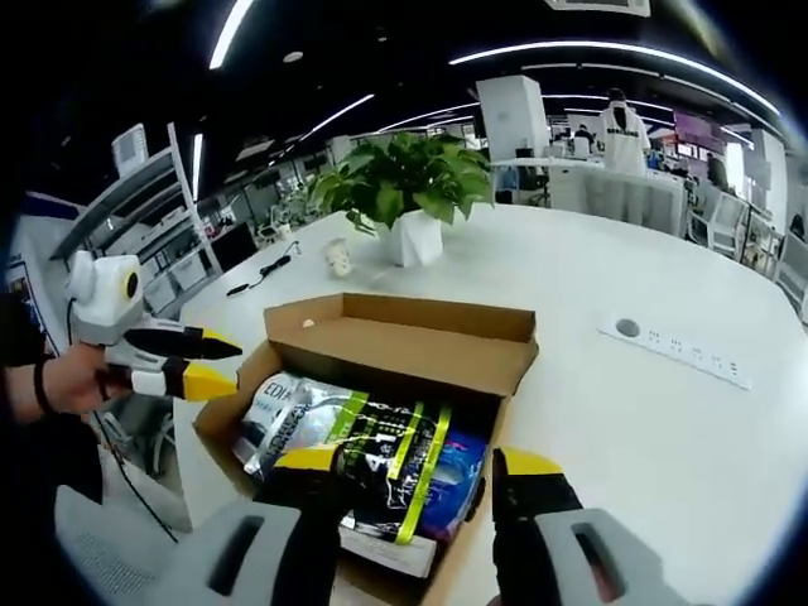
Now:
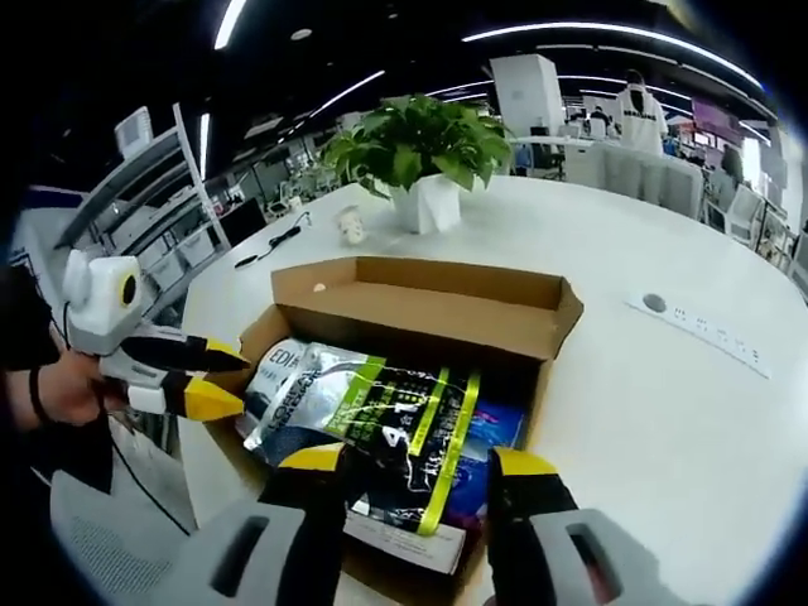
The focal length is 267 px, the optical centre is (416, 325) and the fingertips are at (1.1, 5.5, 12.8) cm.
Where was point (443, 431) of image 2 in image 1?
[417, 458]
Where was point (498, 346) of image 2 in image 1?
[463, 385]
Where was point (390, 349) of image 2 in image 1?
[372, 386]
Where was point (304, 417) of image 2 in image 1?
[298, 445]
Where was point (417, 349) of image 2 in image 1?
[396, 386]
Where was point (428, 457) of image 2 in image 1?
[404, 480]
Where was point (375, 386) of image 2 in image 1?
[359, 419]
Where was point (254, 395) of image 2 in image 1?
[251, 425]
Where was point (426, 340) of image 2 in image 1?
[403, 379]
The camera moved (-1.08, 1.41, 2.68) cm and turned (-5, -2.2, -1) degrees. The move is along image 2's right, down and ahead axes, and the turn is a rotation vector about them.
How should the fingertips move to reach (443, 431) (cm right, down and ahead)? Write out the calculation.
Match in image 1: (417, 458)
Lens distortion: too large to triangulate
Depth ≈ 15.6 cm
Right of the camera ≈ 1.6 cm
Down from the camera ≈ 6.6 cm
From the fingertips = (right, down, depth) − fingertips = (1.6, 6.6, 15.6) − (1.1, 5.5, 12.8) = (0.5, 1.1, 2.8) cm
Between the fingers? no
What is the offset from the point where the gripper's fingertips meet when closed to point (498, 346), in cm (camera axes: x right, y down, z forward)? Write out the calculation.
Match in image 1: (463, 385)
Lens distortion: small
Corrected for the turn = (463, 385) rotated by (5, 2.2, 1) degrees = (472, 362)
Disparity in x = 472 − 498 = -26 px
Pixels from centre = 472 − 416 = 56 px
Depth = (focal length × move right − pixels from centre × move ahead) / disparity = (267 × (-1.08) − 56 × 2.68) / (-26) = (-288.36 − 150.08) / (-26) = -438.44 / (-26) = 16.9 cm
Right of the camera ≈ 5.3 cm
Down from the camera ≈ 1.4 cm
From the fingertips = (right, down, depth) − fingertips = (5.3, 1.4, 16.9) − (1.1, 5.5, 12.8) = (4.2, -4.1, 4.1) cm
Between the fingers? no
